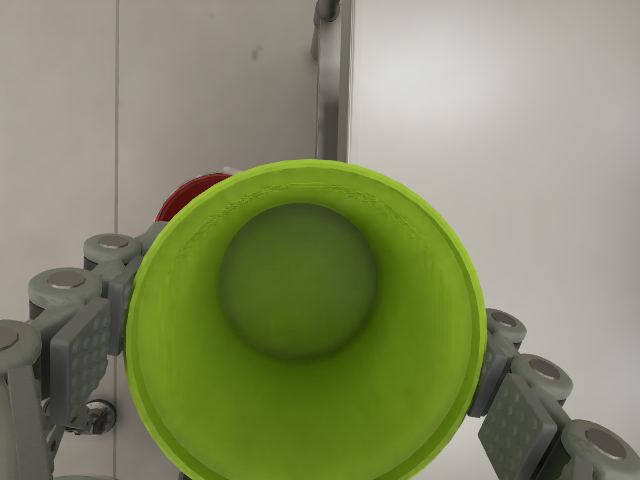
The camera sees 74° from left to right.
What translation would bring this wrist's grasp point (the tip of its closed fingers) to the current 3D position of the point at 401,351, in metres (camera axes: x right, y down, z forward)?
(0.035, 0.025, 0.012)

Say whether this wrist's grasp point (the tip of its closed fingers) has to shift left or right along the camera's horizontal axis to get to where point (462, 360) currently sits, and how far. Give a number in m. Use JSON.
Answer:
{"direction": "right", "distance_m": 0.046}

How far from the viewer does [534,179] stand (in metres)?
0.281

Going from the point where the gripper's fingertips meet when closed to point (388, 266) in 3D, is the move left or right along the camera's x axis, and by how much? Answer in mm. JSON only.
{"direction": "right", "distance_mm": 33}

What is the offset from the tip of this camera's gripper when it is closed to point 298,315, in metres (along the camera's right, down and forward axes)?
(-0.007, 0.019, 0.053)

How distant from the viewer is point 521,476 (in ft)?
0.320

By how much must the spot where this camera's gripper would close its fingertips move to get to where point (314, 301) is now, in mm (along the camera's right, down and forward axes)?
(1, 12, 53)

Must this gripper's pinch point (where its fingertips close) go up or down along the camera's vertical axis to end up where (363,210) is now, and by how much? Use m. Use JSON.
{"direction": "up", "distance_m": 0.028}

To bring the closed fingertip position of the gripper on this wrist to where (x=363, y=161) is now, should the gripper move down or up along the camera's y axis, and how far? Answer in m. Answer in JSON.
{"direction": "up", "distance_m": 0.067}

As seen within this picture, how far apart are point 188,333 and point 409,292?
0.271 feet

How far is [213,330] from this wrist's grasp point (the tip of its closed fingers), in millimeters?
52

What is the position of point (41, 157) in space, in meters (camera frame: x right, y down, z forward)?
(-0.706, -0.209, 1.075)

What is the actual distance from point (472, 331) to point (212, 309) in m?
0.108

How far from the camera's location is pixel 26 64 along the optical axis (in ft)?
3.480

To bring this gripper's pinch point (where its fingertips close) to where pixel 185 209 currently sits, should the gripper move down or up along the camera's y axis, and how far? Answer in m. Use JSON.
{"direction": "up", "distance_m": 0.025}

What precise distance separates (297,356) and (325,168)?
0.119 metres

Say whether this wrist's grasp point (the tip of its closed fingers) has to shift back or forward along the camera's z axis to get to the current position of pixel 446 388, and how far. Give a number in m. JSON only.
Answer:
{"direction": "back", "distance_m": 0.022}

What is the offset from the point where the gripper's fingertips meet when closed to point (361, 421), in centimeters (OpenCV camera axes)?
(1.8, 4.6, -0.2)

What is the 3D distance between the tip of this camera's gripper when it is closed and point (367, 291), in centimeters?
6.1

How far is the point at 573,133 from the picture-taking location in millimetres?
282
